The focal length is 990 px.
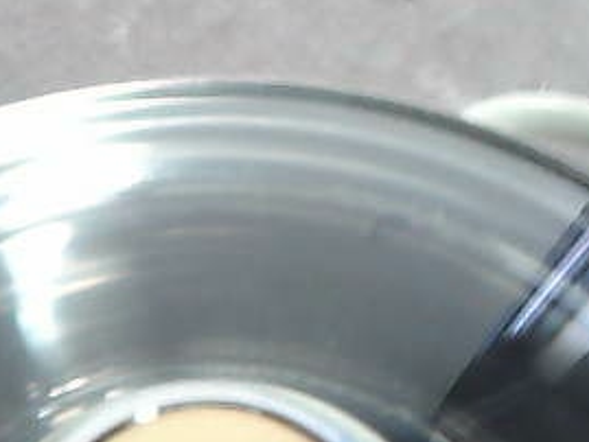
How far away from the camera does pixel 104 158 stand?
21.1 centimetres

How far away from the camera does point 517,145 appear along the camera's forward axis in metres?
0.217

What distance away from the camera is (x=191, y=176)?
0.705 feet

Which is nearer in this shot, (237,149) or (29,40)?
(237,149)

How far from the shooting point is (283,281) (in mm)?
220

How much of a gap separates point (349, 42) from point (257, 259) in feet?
0.684

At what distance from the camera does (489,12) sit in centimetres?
42.1

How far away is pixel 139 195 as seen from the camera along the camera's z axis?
0.698 feet

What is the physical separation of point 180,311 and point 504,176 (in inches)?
2.97

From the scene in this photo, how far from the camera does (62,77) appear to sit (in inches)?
15.40

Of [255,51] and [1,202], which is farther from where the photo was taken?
[255,51]

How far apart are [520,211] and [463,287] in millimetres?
20

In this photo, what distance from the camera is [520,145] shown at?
0.217m

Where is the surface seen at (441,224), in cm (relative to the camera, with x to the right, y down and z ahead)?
(3.1, 0.1, 21.4)

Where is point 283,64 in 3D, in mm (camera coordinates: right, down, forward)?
(-5, -62, 400)

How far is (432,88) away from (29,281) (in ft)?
0.747

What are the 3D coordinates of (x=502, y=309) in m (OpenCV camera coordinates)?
(0.043, 0.019, 0.210)

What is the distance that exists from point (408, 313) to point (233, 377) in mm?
41

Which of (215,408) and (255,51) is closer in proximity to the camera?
(215,408)

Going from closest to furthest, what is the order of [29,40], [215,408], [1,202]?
1. [215,408]
2. [1,202]
3. [29,40]

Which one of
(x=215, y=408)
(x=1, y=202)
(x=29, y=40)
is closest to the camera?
(x=215, y=408)

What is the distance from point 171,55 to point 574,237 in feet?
0.765

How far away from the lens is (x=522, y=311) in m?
0.208
